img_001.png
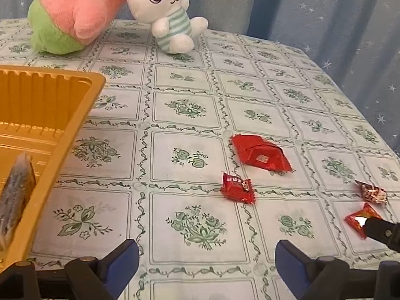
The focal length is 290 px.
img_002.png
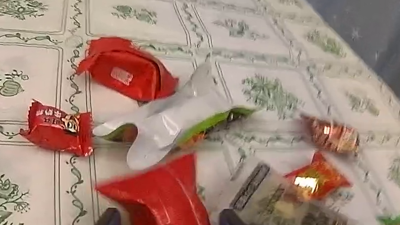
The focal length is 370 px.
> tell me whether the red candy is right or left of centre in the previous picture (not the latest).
right
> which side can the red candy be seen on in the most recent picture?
left
